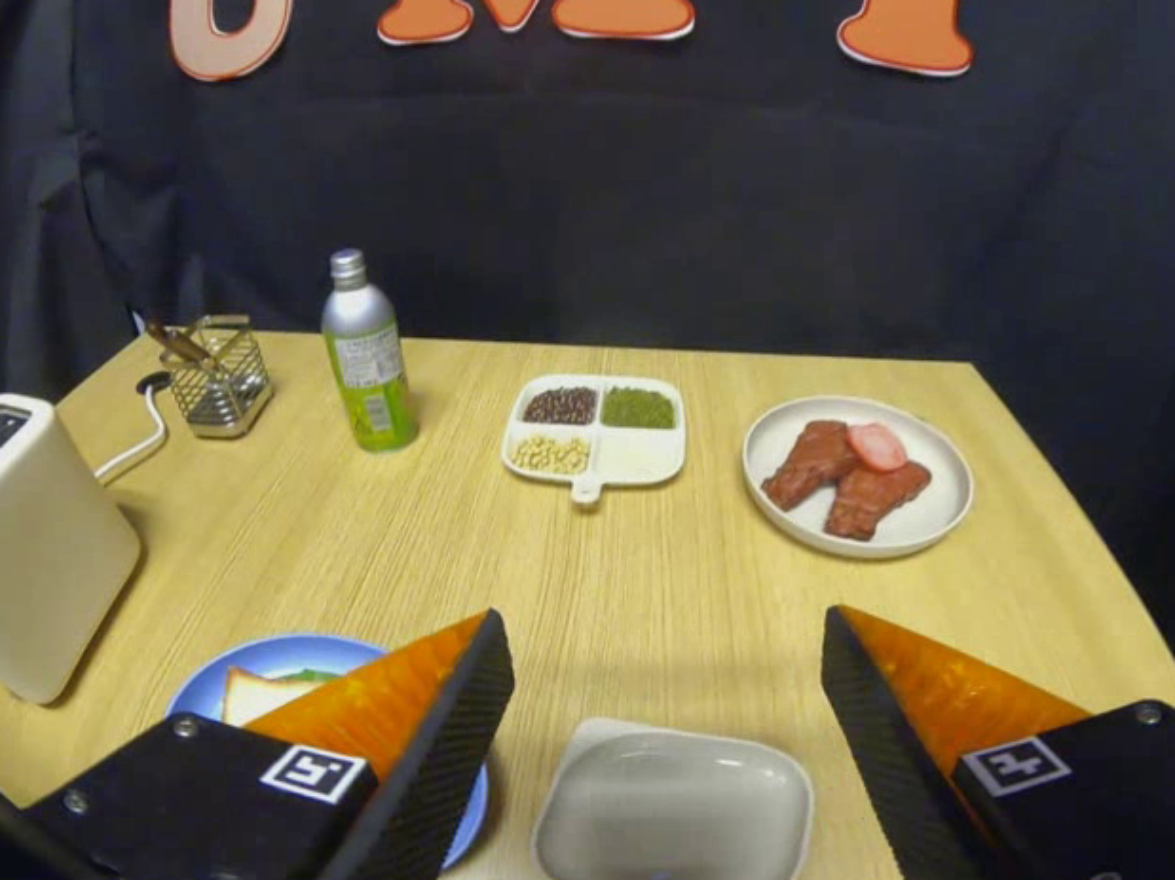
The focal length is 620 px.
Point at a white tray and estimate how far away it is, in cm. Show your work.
Location: (638, 454)
Opposite edges: (504, 434), (684, 443)
Apparent size = √((684 - 504)² + (443 - 434)²) = 180 px
Physical size ≈ 16.6 cm
Distance from the camera = focal length × physical size / apparent size = 620 × 16.6 / 180 = 57.2 cm
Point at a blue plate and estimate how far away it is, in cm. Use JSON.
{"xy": [266, 657], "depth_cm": 28.8}
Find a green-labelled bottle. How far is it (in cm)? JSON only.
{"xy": [359, 321], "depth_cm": 47.0}
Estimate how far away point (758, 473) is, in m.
0.531
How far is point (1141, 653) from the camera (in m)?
0.330
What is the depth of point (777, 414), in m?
0.588
